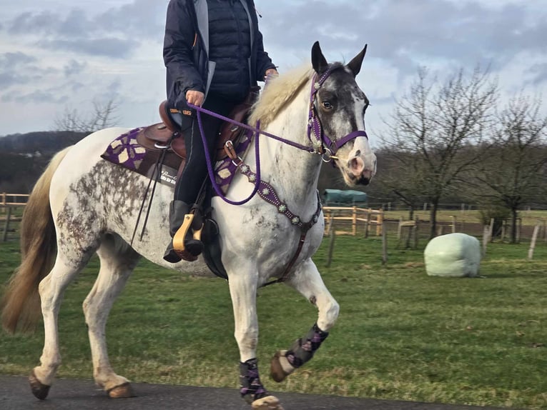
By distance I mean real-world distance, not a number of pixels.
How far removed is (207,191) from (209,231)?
0.35m

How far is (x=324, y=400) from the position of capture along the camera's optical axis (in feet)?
17.2

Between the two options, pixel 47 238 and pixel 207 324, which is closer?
pixel 47 238

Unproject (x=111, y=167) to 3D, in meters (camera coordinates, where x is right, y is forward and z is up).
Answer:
(-1.40, 5.94, 0.33)

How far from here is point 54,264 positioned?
6413 millimetres

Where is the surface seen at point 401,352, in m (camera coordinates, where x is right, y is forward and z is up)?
(1.52, 8.09, -1.75)

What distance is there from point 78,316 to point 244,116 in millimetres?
6894

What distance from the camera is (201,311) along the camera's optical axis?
11992 millimetres

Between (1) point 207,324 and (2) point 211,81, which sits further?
(1) point 207,324

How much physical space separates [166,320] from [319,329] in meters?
6.35

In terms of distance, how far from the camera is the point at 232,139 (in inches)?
204

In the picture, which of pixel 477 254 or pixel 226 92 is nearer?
pixel 226 92

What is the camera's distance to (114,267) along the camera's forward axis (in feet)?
20.5

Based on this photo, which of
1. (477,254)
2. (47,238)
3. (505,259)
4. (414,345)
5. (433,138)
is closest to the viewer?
(47,238)

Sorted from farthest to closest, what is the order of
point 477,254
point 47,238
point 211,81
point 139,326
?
1. point 477,254
2. point 139,326
3. point 47,238
4. point 211,81

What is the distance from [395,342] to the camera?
890 cm

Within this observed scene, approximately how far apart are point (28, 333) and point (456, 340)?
5.44m

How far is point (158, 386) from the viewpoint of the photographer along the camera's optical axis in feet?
19.3

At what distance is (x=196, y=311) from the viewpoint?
39.3 ft

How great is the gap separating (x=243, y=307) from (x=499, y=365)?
12.3ft

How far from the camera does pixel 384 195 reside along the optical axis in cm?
3916

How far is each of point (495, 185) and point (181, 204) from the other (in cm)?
3575

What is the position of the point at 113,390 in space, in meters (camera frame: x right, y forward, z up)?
(-1.31, 5.59, -1.52)
